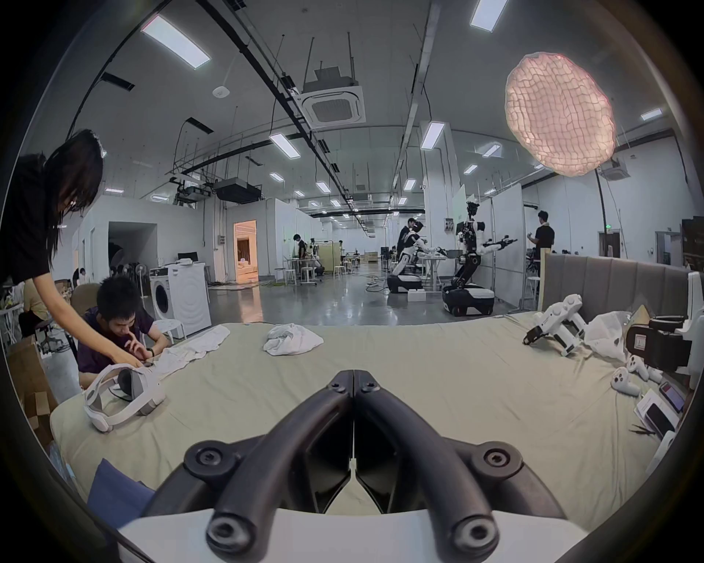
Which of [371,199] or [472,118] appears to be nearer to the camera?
[472,118]

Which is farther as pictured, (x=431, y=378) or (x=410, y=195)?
(x=410, y=195)

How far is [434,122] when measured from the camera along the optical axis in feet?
9.976

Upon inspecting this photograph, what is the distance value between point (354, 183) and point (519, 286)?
7178 mm

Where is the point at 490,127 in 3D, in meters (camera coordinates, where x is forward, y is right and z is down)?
(4.205, 4.175, -4.711)

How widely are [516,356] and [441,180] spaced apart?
6.151m

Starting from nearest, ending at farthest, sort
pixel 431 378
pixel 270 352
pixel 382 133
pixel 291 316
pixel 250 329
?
pixel 431 378
pixel 270 352
pixel 250 329
pixel 291 316
pixel 382 133

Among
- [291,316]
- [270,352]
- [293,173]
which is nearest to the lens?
[270,352]

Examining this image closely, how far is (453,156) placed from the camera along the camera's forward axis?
16.755ft

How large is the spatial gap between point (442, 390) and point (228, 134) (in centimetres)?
708.3

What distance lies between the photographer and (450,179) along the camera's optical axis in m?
5.260

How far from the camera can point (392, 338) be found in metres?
0.856

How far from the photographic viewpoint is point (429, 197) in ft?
18.036

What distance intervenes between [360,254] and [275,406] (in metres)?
6.781

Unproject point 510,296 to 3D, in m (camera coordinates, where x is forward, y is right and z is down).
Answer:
(2.529, 2.375, 0.221)

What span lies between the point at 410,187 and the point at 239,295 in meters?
6.379

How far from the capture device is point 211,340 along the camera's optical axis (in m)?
0.787

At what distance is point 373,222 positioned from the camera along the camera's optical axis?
7.160 m

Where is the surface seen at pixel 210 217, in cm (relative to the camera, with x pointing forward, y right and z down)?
(605.3, -503.3, -227.9)

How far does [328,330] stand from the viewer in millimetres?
985

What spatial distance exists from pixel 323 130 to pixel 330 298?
523.7cm

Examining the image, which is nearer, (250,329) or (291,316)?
(250,329)

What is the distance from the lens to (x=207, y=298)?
2250mm
